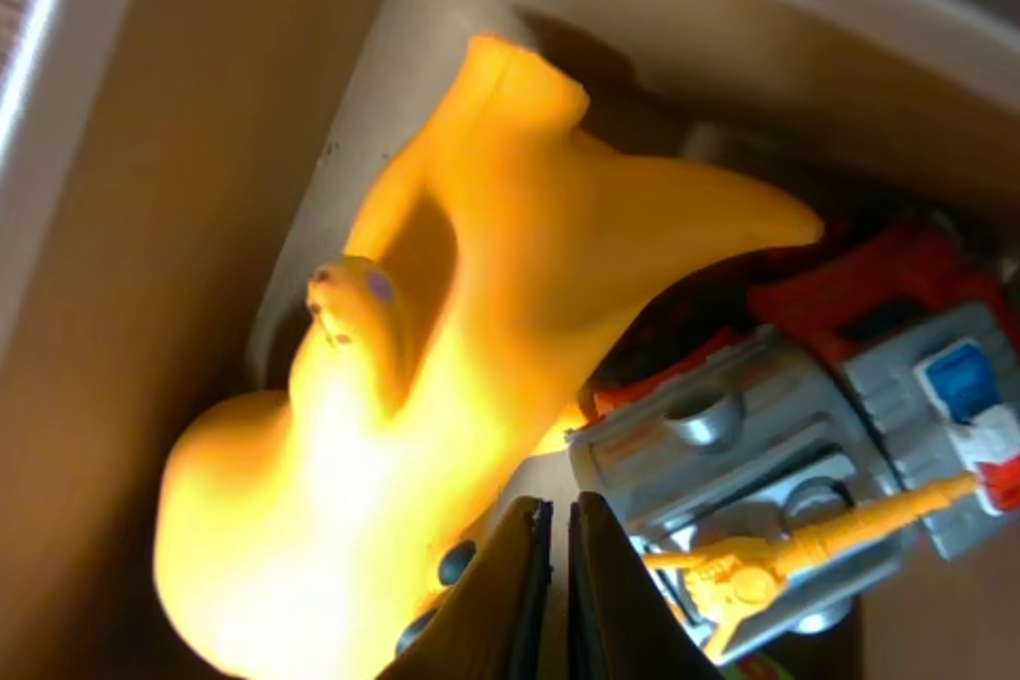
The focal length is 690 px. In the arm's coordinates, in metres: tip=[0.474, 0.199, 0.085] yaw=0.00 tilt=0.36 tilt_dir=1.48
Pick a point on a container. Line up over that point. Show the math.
Container: at (164, 62)
Where the gripper would land: (544, 402)
Gap right in the image ≈ -0.061 m
Gap up in the image ≈ 0.070 m
Image right, in the arm's axes = (cos(yaw), sin(yaw)) = (cos(0.00), sin(0.00)) = (1.000, 0.000)
Image up, in the arm's axes = (-sin(yaw), cos(yaw)) = (0.000, 1.000)
Move = gap right * image right + gap up * image up = -0.061 * (1.000, 0.000) + 0.070 * (0.000, 1.000) = (-0.061, 0.070) m
Goal = tip + move = (0.474, 0.199) + (-0.061, 0.070) = (0.413, 0.269) m
Distance to move = sqrt((-0.061)^2 + 0.070^2) = 0.093 m
Lined up already (within 0.02 m)? 0.093 >= 0.02, so no
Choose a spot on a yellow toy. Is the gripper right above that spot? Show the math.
Yellow toy: at (526, 234)
Where the gripper would land: (544, 402)
Gap right in the image ≈ -0.005 m
Gap up in the image ≈ 0.044 m
Image right, in the arm's axes = (cos(yaw), sin(yaw)) = (cos(0.00), sin(0.00)) = (1.000, 0.000)
Image up, in the arm's axes = (-sin(yaw), cos(yaw)) = (0.000, 1.000)
Move = gap right * image right + gap up * image up = -0.005 * (1.000, 0.000) + 0.044 * (0.000, 1.000) = (-0.005, 0.044) m
Goal = tip + move = (0.474, 0.199) + (-0.005, 0.044) = (0.469, 0.243) m
Distance to move = sqrt((-0.005)^2 + 0.044^2) = 0.044 m
Lined up (within 0.02 m)? 0.044 >= 0.02, so no
